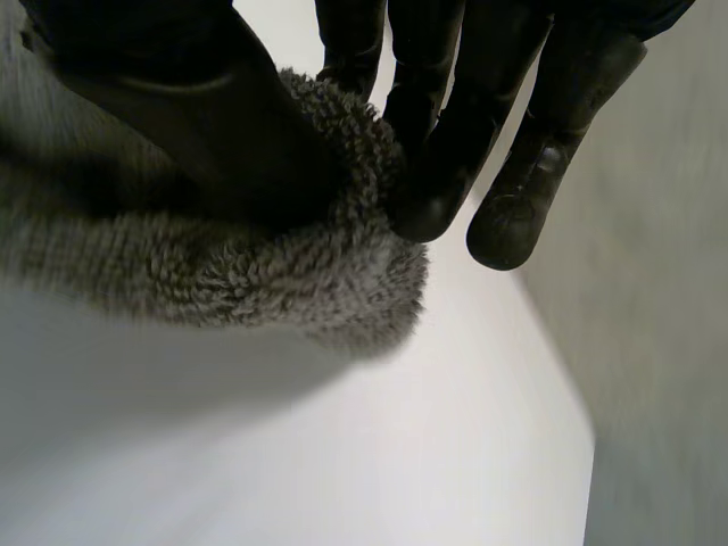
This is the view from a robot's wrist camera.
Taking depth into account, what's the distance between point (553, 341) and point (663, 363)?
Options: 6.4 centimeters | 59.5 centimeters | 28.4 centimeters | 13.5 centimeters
13.5 centimeters
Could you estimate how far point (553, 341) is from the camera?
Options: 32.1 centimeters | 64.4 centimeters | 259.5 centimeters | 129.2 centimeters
64.4 centimeters
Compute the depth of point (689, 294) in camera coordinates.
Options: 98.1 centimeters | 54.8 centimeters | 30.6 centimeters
54.8 centimeters
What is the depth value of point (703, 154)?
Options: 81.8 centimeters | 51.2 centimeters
51.2 centimeters
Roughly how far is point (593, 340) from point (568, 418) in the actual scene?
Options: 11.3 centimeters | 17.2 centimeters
11.3 centimeters
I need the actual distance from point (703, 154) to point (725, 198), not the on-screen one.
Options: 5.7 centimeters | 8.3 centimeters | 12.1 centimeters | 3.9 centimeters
5.7 centimeters
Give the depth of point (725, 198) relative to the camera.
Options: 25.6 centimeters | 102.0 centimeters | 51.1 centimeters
51.1 centimeters
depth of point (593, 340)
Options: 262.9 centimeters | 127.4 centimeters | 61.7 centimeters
61.7 centimeters
